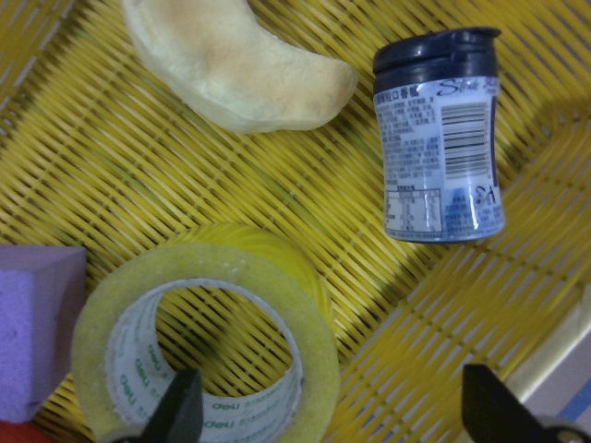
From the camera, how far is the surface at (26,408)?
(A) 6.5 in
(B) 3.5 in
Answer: A
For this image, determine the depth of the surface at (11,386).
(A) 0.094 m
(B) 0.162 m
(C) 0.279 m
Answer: B
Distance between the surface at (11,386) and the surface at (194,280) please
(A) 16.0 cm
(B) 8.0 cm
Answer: B
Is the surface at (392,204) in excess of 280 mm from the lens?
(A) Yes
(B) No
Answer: B
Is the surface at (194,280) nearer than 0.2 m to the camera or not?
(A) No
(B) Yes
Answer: B
